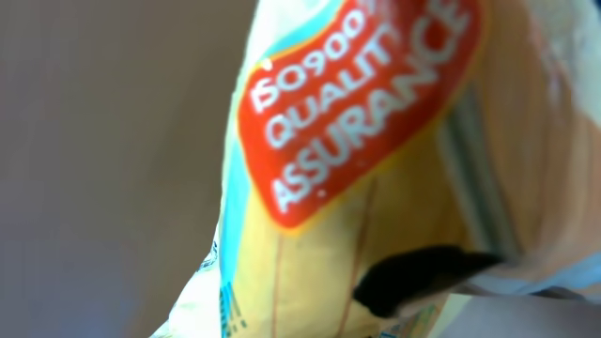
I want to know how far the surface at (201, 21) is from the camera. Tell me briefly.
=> The estimated depth of the surface at (201, 21) from the camera is 26.5 centimetres.
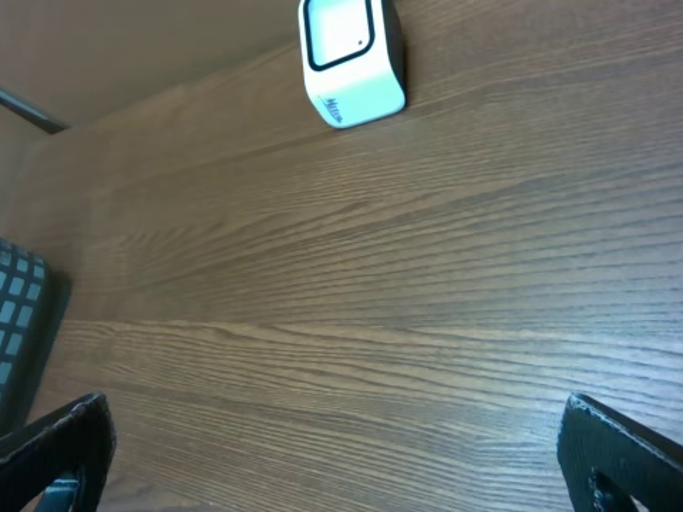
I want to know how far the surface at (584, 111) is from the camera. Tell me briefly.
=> The estimated depth of the surface at (584, 111) from the camera is 35.6 centimetres.
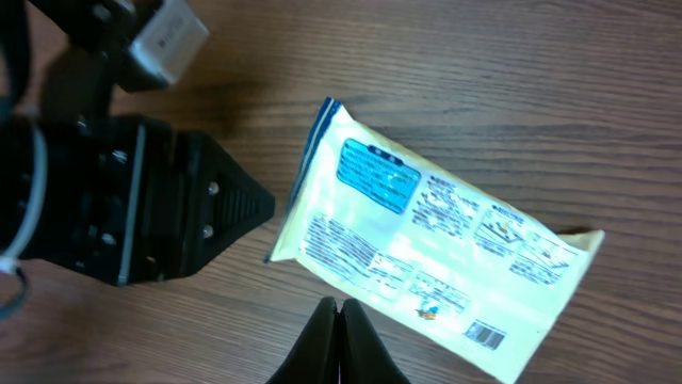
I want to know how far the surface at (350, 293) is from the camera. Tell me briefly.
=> The estimated depth of the surface at (350, 293) from the camera is 27.2 centimetres.
